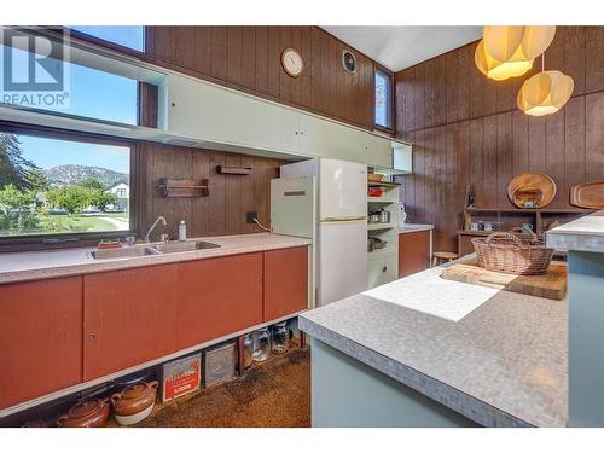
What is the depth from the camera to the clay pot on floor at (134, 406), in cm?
156.2
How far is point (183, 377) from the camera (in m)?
1.79
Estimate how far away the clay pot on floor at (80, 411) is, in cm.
147.6
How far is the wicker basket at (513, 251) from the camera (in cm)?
110.6
